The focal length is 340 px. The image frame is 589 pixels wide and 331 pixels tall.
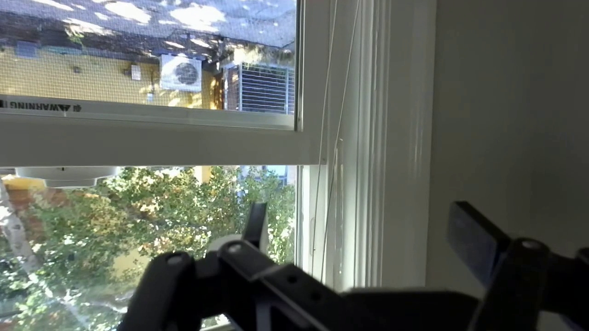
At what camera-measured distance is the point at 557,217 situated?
0.586 m

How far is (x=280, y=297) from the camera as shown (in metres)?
0.085

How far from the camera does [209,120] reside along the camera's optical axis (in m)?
0.362

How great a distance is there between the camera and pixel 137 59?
1.106 ft

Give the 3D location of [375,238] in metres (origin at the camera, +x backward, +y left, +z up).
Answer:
(-0.415, -0.096, -0.087)

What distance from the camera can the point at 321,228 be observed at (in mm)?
443

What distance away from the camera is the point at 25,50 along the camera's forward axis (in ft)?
0.974

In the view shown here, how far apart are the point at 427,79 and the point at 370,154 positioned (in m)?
0.129

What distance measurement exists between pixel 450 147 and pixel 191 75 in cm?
36.1

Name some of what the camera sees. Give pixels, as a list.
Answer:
- window (160, 140)

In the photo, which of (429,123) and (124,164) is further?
(429,123)

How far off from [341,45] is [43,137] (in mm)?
322

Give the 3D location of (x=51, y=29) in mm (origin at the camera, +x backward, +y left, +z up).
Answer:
(-304, 221, 125)

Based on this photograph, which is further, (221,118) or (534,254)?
(221,118)

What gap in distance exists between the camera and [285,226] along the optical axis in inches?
18.84

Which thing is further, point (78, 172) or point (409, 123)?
point (409, 123)

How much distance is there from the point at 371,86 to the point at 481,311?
353 millimetres

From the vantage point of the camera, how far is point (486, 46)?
0.511m
